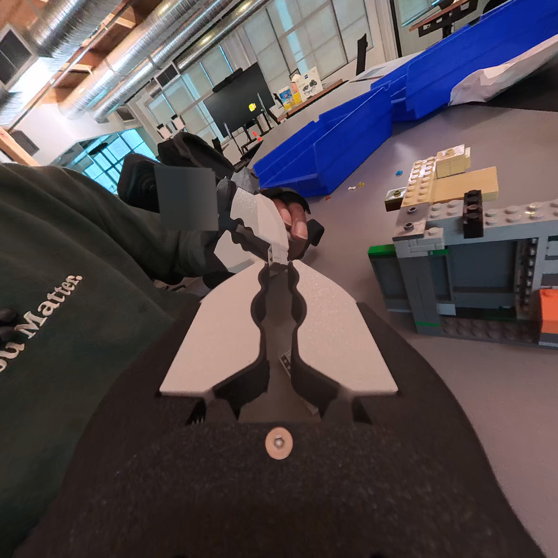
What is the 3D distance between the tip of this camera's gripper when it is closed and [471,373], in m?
0.14

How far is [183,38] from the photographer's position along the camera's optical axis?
4.35 m

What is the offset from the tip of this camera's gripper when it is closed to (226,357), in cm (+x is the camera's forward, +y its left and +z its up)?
(-7.1, 1.6, -3.3)

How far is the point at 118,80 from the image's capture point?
439.9 centimetres

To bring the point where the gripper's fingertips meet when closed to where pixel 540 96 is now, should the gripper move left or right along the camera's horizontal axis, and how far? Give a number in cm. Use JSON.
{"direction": "right", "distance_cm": 40.1}

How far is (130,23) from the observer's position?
386.0cm

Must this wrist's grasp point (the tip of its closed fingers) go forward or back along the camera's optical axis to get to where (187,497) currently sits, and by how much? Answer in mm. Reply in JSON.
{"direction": "back", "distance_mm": 102}

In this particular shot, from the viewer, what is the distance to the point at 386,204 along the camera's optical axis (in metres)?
0.18

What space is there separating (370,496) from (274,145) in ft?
3.88

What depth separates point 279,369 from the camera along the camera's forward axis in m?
0.22

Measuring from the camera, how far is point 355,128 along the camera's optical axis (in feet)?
1.55

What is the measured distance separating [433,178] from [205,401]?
186mm

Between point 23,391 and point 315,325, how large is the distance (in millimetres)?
253

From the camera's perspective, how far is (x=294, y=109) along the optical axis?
2542mm

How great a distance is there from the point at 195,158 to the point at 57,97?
5.37m

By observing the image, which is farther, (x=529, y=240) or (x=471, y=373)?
(x=471, y=373)

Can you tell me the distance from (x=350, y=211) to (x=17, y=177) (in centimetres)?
43.8

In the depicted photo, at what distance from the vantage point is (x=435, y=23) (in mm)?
2493

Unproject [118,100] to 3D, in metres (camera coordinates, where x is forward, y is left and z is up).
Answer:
(4.845, 3.323, 3.696)

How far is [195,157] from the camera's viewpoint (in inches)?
55.20

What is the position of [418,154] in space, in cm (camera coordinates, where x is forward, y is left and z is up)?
(41.7, -24.8, 22.1)

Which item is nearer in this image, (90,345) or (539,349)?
(539,349)

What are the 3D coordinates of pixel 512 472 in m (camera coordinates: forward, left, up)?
(0.115, -0.114, -0.095)

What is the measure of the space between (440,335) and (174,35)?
251.43 inches

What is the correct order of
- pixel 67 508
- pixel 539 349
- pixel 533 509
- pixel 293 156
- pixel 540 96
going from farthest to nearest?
pixel 293 156, pixel 540 96, pixel 539 349, pixel 533 509, pixel 67 508

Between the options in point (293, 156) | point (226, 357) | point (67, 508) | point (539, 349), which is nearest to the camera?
point (67, 508)

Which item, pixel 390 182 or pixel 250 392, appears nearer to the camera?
pixel 250 392
